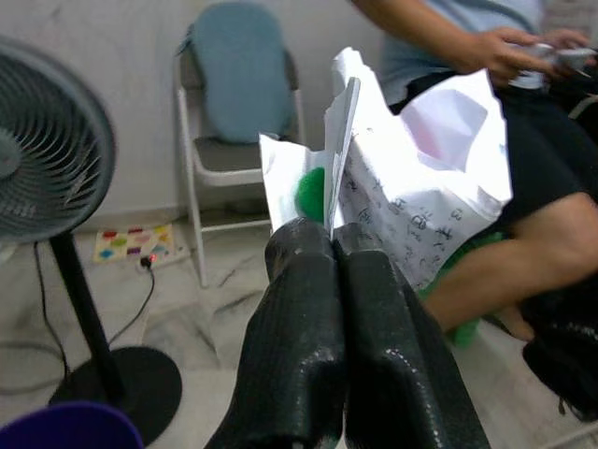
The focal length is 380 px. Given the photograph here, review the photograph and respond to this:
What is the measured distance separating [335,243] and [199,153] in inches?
46.62

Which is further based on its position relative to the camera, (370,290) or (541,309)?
(541,309)

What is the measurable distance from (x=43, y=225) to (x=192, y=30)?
35.88 inches

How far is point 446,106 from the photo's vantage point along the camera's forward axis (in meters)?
0.11

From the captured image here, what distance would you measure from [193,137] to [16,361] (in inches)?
32.12

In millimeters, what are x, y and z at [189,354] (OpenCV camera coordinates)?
(-292, 354, 1024)

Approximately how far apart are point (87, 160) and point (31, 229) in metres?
0.13

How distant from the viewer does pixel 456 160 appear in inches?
4.18

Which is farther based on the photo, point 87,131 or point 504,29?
point 504,29

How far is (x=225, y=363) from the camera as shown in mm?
1014

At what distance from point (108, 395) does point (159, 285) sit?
1.324ft

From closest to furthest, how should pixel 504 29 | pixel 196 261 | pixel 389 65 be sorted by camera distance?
pixel 504 29
pixel 389 65
pixel 196 261

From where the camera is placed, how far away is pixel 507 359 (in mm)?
1087

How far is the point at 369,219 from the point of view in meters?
0.11

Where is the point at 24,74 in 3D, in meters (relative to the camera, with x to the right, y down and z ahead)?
(-0.329, -0.181, 0.458)

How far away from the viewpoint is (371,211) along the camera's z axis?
0.11 meters

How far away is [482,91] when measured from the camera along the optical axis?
11.3 cm

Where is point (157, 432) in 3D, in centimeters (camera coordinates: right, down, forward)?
(-31.0, 46.2, 84.3)

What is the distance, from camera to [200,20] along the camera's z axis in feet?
3.89

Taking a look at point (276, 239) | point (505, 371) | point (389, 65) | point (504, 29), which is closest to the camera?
point (276, 239)

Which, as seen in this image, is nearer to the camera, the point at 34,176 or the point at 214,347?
the point at 34,176

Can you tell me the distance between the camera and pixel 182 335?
107.8cm

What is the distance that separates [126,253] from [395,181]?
55.32 inches
